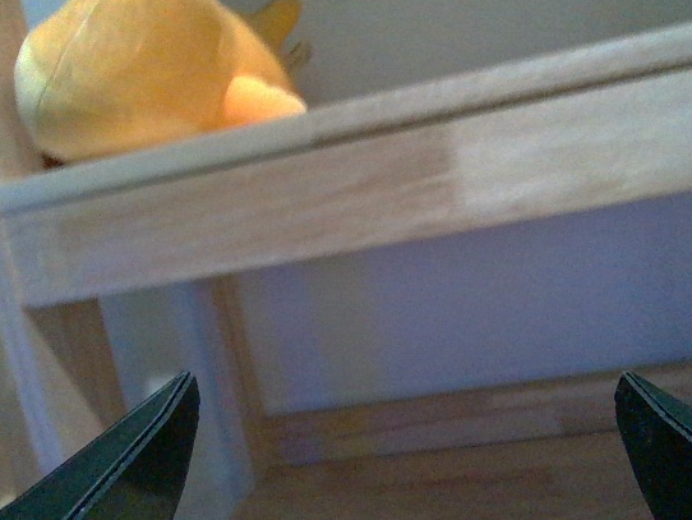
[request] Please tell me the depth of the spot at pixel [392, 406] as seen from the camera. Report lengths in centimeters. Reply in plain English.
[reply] From where the picture was taken, the spot at pixel [392, 406] is about 54.1 centimeters away.
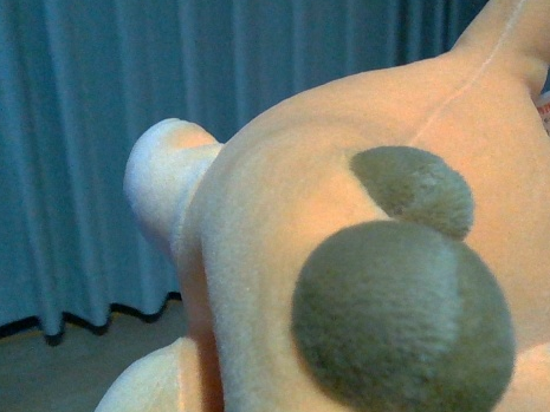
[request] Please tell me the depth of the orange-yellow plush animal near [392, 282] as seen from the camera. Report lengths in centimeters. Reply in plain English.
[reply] From where the picture was taken, the orange-yellow plush animal near [392, 282] is about 5.3 centimeters away.
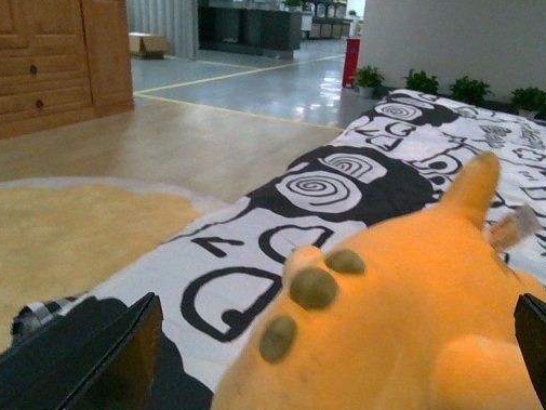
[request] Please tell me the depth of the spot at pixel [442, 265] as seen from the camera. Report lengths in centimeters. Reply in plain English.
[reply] From where the picture was taken, the spot at pixel [442, 265] is about 23.9 centimeters away.
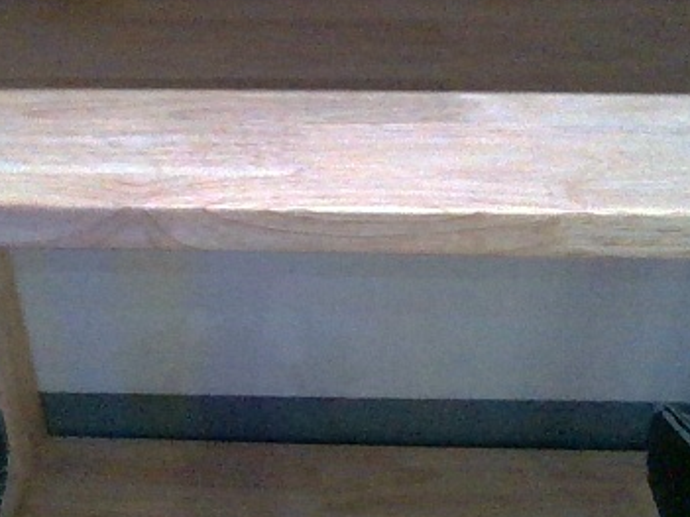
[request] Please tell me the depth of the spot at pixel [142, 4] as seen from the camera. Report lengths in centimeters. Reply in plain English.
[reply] From where the picture was taken, the spot at pixel [142, 4] is about 46.2 centimeters away.
